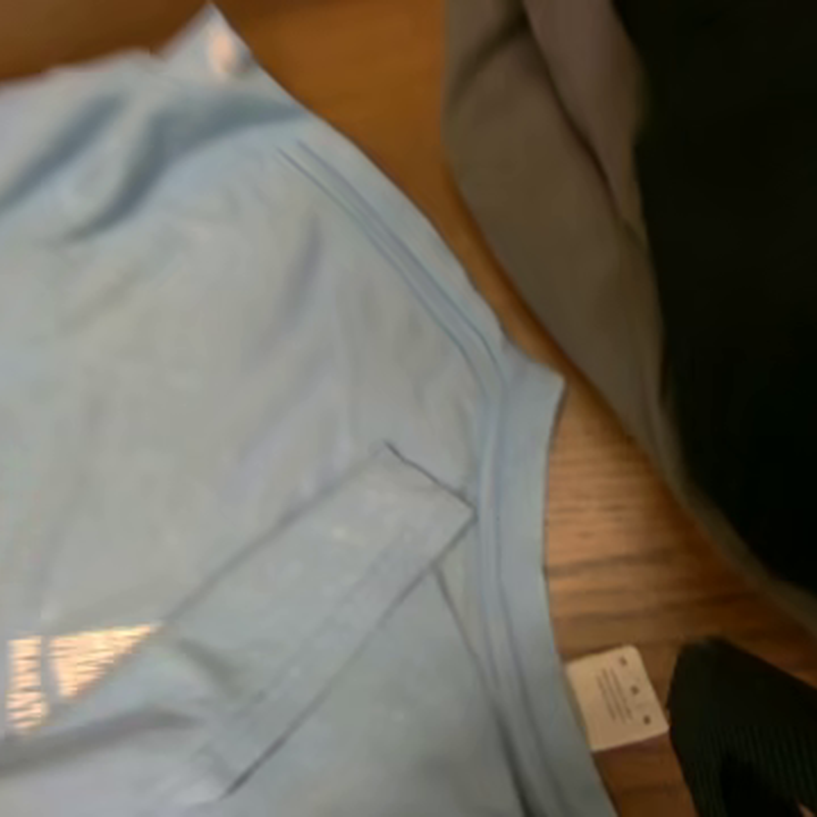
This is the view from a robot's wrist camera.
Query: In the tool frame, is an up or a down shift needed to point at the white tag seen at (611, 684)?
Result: Move the gripper down.
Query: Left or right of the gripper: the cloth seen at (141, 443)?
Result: Left, judging by the image.
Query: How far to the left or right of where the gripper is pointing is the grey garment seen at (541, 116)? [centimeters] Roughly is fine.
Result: About 7 centimeters right, I think.
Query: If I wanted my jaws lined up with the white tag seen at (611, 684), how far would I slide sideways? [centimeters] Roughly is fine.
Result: Just about 9 centimeters right.
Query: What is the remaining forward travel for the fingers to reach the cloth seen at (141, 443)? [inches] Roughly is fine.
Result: 8 inches from the fingertips.
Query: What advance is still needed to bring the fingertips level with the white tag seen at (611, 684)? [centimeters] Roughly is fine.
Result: 10 centimeters in the pointing direction.
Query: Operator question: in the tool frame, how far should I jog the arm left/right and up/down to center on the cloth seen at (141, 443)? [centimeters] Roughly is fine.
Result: Move 8 centimeters left and 7 centimeters down.
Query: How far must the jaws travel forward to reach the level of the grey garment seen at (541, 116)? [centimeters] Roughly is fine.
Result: 18 centimeters.
